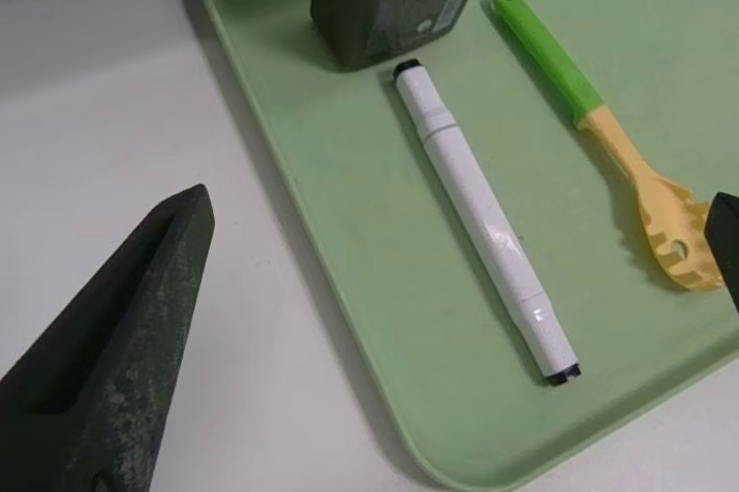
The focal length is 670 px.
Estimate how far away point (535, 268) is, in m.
0.292
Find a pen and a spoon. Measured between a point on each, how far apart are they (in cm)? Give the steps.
Pen: at (485, 218), depth ≈ 27.9 cm
Spoon: at (604, 134), depth ≈ 30.9 cm
Gap across the image ≈ 7.1 cm
Depth gap = 30.9 - 27.9 = 3.0 cm
Distance = √(gap across the image² + depth gap²) = √(7.1² + 3.0²) = 7.7 cm
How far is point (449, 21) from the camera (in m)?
0.306
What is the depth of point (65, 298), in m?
0.245
